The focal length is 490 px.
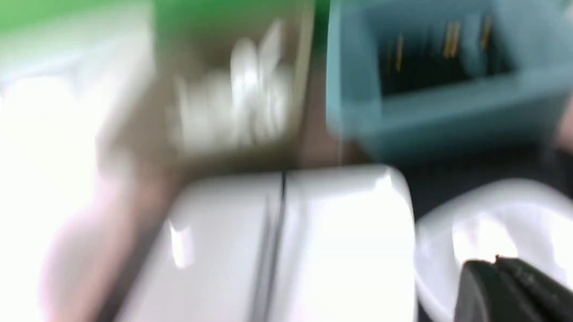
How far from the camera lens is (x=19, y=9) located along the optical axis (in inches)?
28.85

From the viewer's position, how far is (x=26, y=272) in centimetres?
45.7

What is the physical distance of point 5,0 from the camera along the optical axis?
0.72 m

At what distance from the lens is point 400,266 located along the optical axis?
38.3cm

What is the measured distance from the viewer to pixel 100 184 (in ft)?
1.79

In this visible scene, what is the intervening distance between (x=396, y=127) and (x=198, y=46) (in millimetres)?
377

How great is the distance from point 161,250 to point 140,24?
0.37 m

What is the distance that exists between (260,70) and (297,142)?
15.1cm

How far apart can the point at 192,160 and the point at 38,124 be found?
352 mm

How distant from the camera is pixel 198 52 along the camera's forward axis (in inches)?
27.77

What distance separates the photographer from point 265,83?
586 millimetres

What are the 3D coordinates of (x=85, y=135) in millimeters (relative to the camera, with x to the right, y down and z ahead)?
(-252, -32, 635)

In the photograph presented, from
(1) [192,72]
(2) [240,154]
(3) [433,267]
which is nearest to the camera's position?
(3) [433,267]

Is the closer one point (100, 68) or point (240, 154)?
point (240, 154)

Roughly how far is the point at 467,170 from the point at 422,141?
0.160 feet

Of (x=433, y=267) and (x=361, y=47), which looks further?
(x=361, y=47)

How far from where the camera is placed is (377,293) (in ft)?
1.23

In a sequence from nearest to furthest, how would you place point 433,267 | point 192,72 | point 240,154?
point 433,267, point 240,154, point 192,72

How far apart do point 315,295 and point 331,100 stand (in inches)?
7.02

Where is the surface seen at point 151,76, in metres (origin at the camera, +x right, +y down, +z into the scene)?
(-0.168, -0.106, 0.629)

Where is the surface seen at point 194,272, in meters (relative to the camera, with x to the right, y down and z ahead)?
(-0.086, 0.104, 0.462)

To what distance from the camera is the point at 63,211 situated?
50.1 cm
